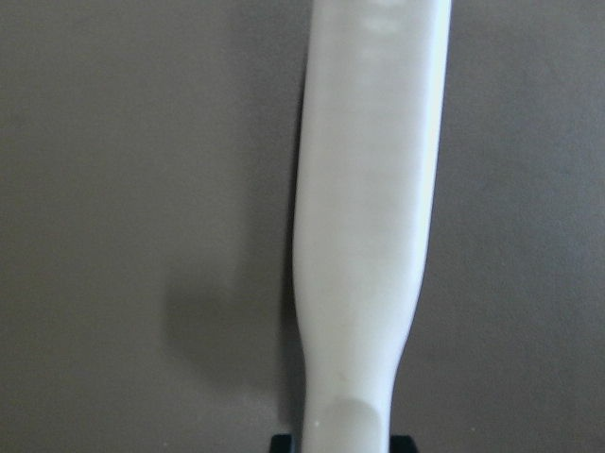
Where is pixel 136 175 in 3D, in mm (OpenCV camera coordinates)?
(-70, -21, 184)

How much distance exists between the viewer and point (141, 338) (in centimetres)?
18.4

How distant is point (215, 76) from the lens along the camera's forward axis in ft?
0.602

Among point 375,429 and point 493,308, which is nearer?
point 375,429

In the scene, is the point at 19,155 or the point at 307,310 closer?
the point at 307,310

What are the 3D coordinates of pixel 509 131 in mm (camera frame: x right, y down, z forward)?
(85, -39, 180)

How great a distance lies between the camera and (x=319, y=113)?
16.2cm

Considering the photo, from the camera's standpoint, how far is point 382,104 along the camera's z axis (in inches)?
6.19

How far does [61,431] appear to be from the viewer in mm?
185

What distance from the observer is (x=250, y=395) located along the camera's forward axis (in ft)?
0.599

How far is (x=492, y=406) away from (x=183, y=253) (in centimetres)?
14.3

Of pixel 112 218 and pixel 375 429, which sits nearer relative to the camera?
pixel 375 429

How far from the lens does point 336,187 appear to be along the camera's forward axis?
0.509ft

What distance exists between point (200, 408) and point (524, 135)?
0.176m

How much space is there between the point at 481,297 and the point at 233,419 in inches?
4.52

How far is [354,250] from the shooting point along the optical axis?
0.495ft

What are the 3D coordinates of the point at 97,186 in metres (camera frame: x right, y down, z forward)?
(-0.087, -0.016, 0.185)

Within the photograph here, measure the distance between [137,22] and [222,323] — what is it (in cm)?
13.2

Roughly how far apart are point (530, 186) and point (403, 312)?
80 millimetres

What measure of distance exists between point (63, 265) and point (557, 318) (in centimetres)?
20.7

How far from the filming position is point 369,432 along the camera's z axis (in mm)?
141
